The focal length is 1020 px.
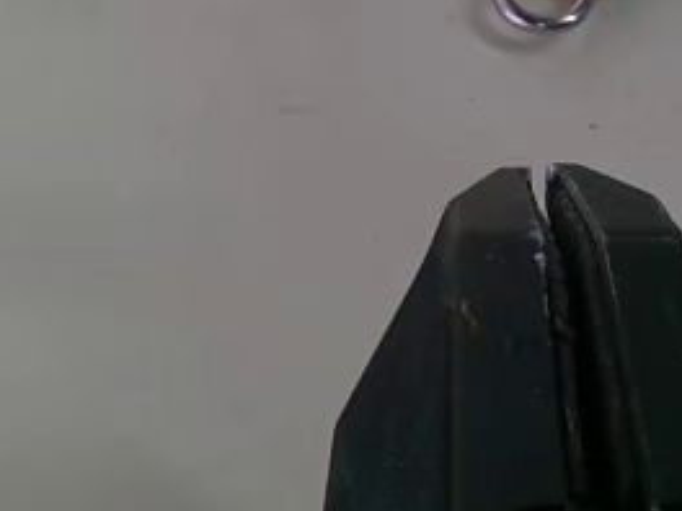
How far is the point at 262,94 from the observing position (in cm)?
17.2

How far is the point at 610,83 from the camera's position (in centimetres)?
18.0

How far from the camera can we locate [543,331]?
6.9 centimetres

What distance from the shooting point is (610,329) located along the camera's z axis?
6.9 centimetres

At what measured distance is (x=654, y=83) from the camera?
7.09 inches

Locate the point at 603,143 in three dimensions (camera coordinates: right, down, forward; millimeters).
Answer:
(45, -19, 173)

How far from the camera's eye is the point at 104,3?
17.9 cm

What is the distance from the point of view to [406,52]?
0.179 m

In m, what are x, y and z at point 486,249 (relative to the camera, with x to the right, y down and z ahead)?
(0.011, -0.001, 0.076)

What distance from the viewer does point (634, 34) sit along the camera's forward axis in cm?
18.5

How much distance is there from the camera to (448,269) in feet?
0.244

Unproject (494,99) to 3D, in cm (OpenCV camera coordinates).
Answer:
(2.7, -2.7, 17.6)
